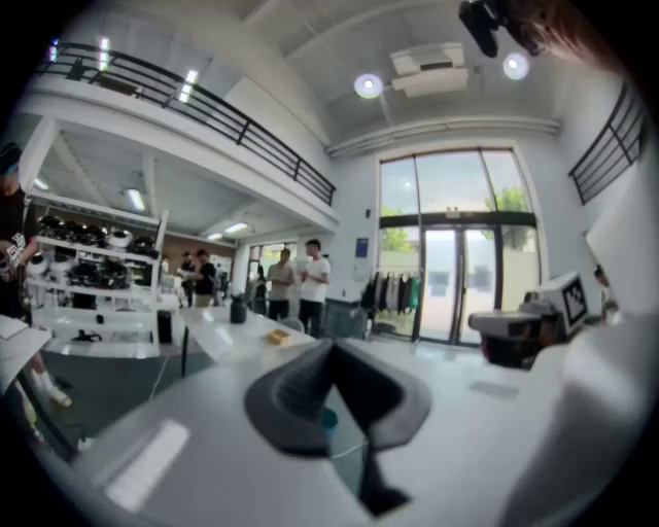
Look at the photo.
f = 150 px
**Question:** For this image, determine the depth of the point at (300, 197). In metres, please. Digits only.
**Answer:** 2.74

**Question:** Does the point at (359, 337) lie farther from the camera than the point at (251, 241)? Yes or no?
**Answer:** no

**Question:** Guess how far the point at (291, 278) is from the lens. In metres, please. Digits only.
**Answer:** 2.57

